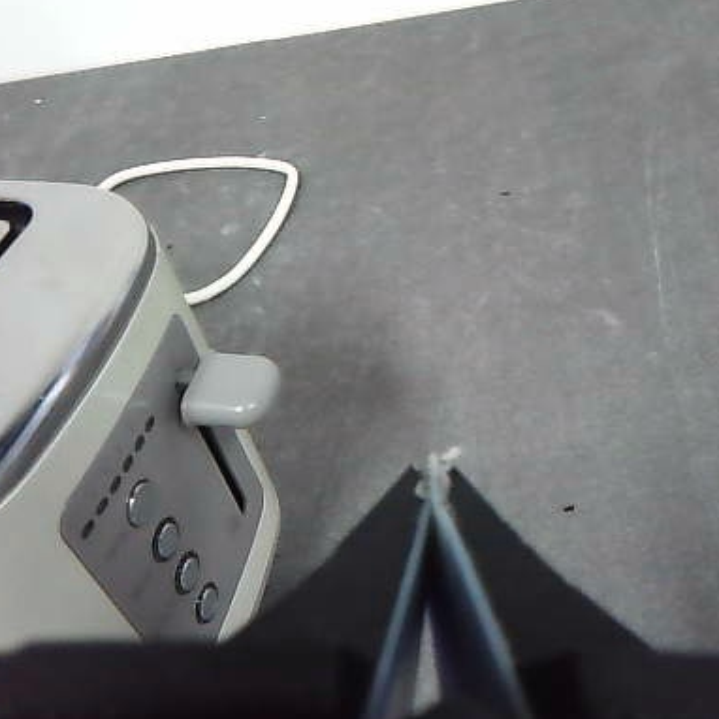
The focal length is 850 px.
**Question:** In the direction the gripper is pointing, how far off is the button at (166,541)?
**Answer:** 4.5 inches.

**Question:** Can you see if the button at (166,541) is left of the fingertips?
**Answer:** Yes.

